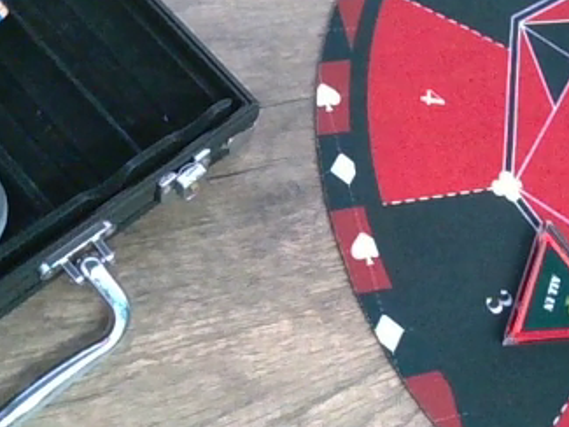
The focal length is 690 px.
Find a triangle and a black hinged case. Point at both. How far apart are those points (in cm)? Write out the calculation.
Triangle: at (564, 303), depth ≈ 33.8 cm
Black hinged case: at (93, 102), depth ≈ 30.6 cm
Difference in the image plane ≈ 24.0 cm
Depth difference = 33.8 − 30.6 = 3.2 cm
Total distance = √(difference in the image plane² + depth difference²) = √(24.0² + 3.2²) = 24.2 cm
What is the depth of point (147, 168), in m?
0.29
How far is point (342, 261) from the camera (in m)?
0.33
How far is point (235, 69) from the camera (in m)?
0.35
